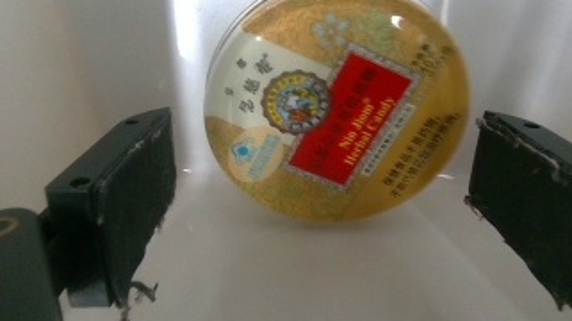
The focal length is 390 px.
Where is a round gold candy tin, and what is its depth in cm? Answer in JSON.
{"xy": [339, 98], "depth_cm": 9.8}
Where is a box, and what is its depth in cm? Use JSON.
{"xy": [16, 34], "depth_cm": 12.1}
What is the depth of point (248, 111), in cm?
10.0
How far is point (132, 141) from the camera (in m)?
0.080
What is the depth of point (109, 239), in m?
0.066
